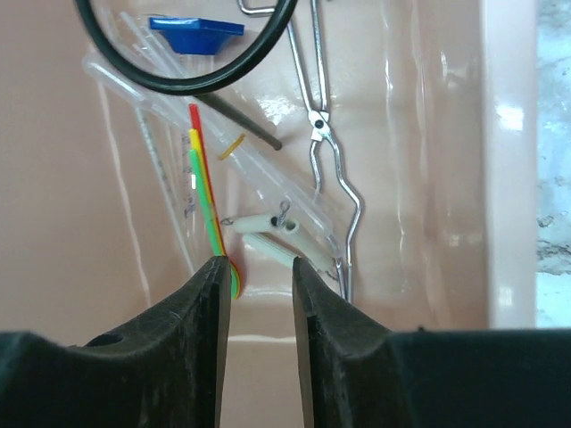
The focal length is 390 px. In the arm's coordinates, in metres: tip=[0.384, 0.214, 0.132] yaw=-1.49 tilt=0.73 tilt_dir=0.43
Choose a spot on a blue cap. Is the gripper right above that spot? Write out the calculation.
Blue cap: pixel (197, 36)
Spot straight below the gripper: (316, 213)
Offset right in the picture ≈ -0.056 m
Offset up in the picture ≈ 0.103 m
Picture right, in the arm's axes = (cos(yaw), sin(yaw)) = (cos(-1.49), sin(-1.49)) = (0.081, -0.997)
Picture up, in the arm's axes = (-sin(yaw), cos(yaw)) = (0.997, 0.081)
Move = offset right × picture right + offset up × picture up = -0.056 × (0.081, -0.997) + 0.103 × (0.997, 0.081) = (0.098, 0.064) m
Goal = tip + move = (0.384, 0.214) + (0.098, 0.064) = (0.482, 0.278) m
Distance to move = √(0.098² + 0.064²) = 0.117 m
Lined up (within 0.02 m)? 0.117 ≥ 0.02, so no
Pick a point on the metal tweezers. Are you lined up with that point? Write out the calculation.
Metal tweezers: pixel (318, 115)
Spot straight below the gripper: (316, 213)
Offset right in the picture ≈ 0.001 m
Offset up in the picture ≈ 0.062 m
Picture right, in the arm's axes = (cos(yaw), sin(yaw)) = (cos(-1.49), sin(-1.49)) = (0.081, -0.997)
Picture up, in the arm's axes = (-sin(yaw), cos(yaw)) = (0.997, 0.081)
Move = offset right × picture right + offset up × picture up = 0.001 × (0.081, -0.997) + 0.062 × (0.997, 0.081) = (0.062, 0.004) m
Goal = tip + move = (0.384, 0.214) + (0.062, 0.004) = (0.446, 0.218) m
Distance to move = √(0.062² + 0.004²) = 0.062 m
Lined up (within 0.02 m)? 0.062 ≥ 0.02, so no
